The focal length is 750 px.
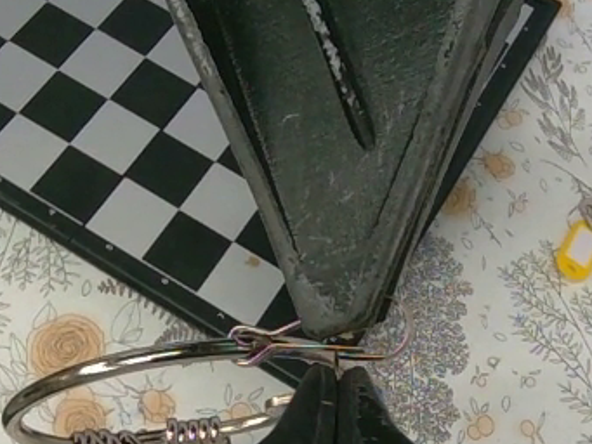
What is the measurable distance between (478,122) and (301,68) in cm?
33.6

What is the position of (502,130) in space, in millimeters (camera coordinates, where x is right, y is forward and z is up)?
(133, 482, 58)

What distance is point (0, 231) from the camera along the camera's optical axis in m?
0.429

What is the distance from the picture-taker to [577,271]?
0.442 meters

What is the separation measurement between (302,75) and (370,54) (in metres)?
0.013

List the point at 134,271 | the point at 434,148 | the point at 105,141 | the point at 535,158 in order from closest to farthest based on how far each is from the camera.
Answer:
the point at 434,148, the point at 134,271, the point at 105,141, the point at 535,158

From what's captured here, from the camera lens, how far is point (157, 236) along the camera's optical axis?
41.1 centimetres

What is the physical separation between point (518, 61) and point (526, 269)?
0.462 feet

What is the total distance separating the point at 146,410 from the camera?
0.391 m

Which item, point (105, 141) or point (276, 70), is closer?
point (276, 70)

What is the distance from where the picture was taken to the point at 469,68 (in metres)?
0.139

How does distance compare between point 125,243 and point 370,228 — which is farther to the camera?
point 125,243

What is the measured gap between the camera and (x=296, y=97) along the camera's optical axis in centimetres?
14.5

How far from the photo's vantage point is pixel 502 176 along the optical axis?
468mm

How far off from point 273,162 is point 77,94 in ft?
1.080

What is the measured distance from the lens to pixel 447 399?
0.404m

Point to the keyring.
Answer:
[118,373]

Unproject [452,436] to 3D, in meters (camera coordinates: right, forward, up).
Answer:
(0.085, 0.395, -0.116)
